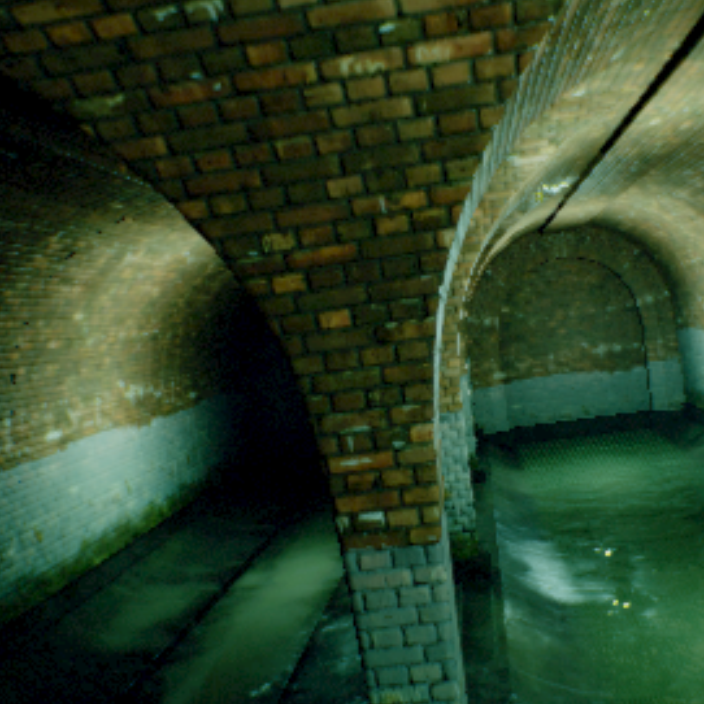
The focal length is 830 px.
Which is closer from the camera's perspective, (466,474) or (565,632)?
(565,632)

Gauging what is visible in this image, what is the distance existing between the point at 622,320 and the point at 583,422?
2.42 m

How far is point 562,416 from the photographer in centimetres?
1842

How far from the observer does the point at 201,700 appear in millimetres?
7918

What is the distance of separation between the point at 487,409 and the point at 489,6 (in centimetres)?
1580

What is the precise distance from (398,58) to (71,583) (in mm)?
9007

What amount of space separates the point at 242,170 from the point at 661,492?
1150 cm

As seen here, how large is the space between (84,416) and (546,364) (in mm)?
10702

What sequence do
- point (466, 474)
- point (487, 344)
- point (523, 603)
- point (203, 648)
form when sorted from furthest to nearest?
1. point (487, 344)
2. point (203, 648)
3. point (466, 474)
4. point (523, 603)

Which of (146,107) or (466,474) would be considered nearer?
(146,107)

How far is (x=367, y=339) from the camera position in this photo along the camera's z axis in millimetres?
3588

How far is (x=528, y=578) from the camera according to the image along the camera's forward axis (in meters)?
8.95

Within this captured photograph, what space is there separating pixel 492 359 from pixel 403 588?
1480cm

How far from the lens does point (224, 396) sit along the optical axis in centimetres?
1720

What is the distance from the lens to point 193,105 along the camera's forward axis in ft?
10.3

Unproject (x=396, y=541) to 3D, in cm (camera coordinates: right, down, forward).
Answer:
(21, 86, 372)

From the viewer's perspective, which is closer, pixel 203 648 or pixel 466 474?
pixel 466 474

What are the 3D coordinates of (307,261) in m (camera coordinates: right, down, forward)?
(-0.17, -0.37, 3.48)

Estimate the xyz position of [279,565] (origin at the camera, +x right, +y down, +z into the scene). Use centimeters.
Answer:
(-104, 317, 1229)

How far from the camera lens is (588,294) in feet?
59.8

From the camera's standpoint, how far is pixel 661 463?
14526 millimetres

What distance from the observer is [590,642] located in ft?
24.0

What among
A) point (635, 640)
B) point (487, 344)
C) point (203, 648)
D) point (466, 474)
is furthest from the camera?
point (487, 344)
